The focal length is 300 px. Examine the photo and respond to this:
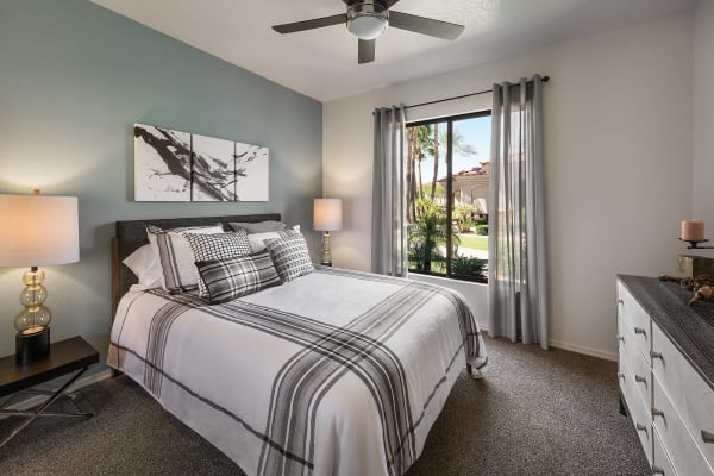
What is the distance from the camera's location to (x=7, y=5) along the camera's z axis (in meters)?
1.82

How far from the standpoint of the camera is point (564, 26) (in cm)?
242

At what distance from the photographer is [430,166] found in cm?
374

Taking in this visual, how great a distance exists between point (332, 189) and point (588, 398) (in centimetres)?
338

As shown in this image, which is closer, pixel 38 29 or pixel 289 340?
pixel 289 340

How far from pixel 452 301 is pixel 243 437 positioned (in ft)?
4.81

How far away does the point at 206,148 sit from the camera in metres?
2.82

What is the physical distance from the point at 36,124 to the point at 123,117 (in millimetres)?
502

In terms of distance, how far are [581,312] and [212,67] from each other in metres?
4.11

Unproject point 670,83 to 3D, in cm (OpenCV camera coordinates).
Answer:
(237, -116, 226)

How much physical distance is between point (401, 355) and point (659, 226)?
246 centimetres

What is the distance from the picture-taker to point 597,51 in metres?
2.51

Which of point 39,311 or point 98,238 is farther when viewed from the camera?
point 98,238

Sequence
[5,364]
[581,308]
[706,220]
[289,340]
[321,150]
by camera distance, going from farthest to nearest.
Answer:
[321,150] → [581,308] → [706,220] → [5,364] → [289,340]

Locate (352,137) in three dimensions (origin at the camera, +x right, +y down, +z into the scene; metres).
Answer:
(-0.05, -1.32, 3.94)

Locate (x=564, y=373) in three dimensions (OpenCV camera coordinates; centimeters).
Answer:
(164, 107, 237)

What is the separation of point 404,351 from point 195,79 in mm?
2948

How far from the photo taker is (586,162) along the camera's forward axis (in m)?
2.59

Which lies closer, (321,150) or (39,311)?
(39,311)

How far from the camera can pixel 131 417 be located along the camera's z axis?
73.8 inches

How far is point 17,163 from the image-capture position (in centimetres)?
187

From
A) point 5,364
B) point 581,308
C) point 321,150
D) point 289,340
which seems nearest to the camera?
point 289,340

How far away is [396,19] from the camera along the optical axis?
6.03 feet
